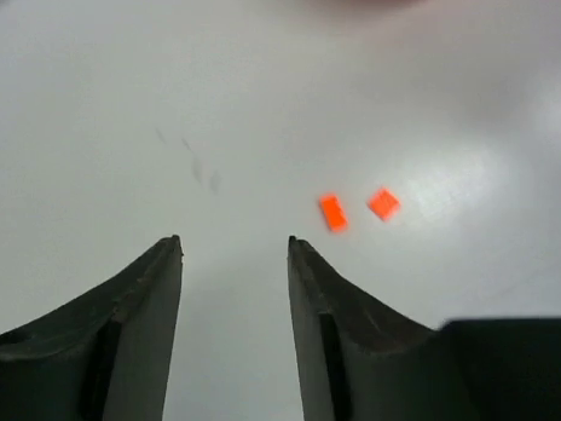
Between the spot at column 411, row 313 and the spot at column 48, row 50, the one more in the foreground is the spot at column 411, row 313.
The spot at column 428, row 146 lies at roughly 32.8 cm from the camera.
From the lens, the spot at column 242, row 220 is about 34.2 cm away.
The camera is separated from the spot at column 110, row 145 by 36.0 cm.
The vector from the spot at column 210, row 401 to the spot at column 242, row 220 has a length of 12.9 cm.
